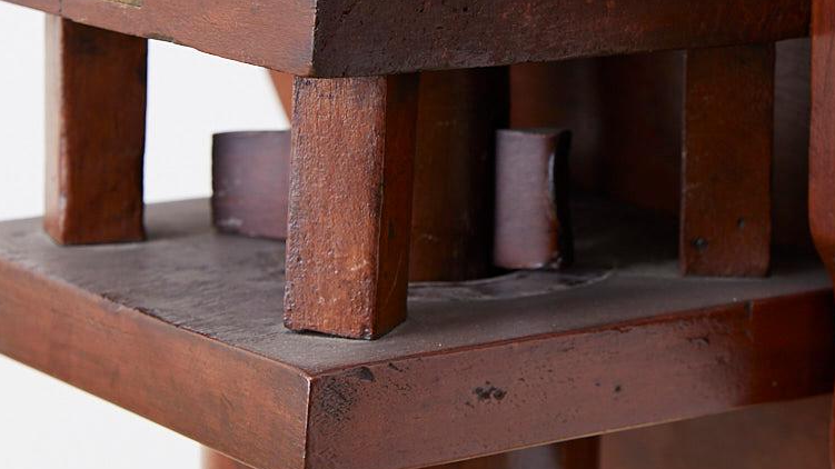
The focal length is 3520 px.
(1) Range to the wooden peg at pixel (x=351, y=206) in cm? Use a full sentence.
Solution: The camera sees the wooden peg at pixel (x=351, y=206) at a depth of 90cm.
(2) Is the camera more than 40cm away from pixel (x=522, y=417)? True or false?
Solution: true
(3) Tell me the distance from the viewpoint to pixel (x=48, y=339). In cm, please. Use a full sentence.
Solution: In this image, the depth of pixel (x=48, y=339) is roughly 99cm.
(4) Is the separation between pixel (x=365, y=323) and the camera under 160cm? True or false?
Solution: true
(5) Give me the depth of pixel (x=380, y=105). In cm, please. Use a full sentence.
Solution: The z-distance from the camera to pixel (x=380, y=105) is 89cm.
